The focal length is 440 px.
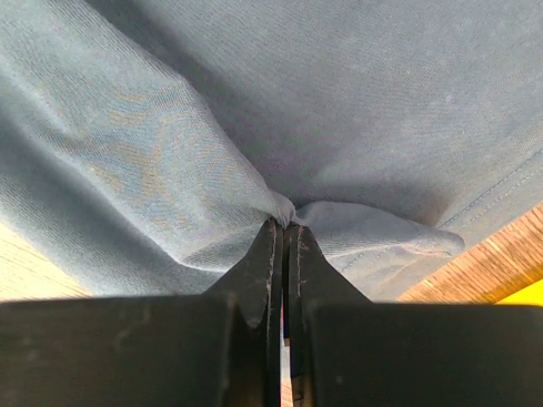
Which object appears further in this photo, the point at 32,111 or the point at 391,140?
the point at 391,140

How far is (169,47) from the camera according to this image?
133 mm

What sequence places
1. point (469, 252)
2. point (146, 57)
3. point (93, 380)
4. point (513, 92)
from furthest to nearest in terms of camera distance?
1. point (469, 252)
2. point (513, 92)
3. point (146, 57)
4. point (93, 380)

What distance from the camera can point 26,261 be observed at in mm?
192

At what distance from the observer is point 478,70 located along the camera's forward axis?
0.467 ft

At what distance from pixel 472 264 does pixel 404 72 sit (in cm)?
10.5

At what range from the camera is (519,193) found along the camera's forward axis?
174 millimetres

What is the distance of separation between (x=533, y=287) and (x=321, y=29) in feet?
0.531

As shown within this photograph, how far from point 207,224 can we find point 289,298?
0.271 ft

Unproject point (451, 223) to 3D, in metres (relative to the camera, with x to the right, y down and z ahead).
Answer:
(0.077, 0.009, 0.183)

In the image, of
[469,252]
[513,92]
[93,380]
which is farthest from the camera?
[469,252]

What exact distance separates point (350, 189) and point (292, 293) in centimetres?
9.2

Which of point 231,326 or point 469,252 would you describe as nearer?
point 231,326

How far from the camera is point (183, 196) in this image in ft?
0.500

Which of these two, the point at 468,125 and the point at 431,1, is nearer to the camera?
the point at 431,1

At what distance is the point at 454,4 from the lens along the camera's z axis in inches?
5.08

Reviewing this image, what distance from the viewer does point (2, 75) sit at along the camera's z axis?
0.418ft

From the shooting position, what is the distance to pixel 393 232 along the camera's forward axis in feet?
0.578

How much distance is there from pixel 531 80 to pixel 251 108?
3.89 inches

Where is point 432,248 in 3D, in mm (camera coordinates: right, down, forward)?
(69, 19, 184)

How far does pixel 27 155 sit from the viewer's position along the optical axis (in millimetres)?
143

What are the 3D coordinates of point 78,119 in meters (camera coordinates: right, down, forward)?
(-0.059, -0.026, 0.134)
